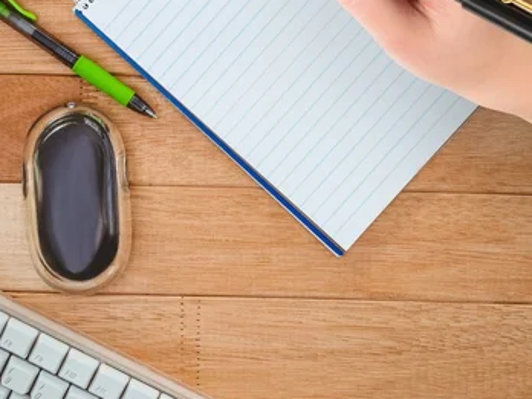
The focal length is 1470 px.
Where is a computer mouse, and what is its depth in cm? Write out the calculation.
Position in the image: (77, 199)
Edge pixels: (71, 103), (83, 291)
Apparent span = √((83 - 71)² + (291 - 103)²) = 188 px
Physical span ≈ 10.8 cm
Distance = focal length × physical span / apparent span = 1470 × 10.8 / 188 = 84.4 cm
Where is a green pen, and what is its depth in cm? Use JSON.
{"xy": [48, 42], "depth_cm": 84.4}
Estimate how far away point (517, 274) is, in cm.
84.9
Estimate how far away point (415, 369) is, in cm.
85.1
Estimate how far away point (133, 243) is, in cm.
85.1
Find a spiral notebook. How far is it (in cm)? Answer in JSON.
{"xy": [268, 40], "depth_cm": 84.5}
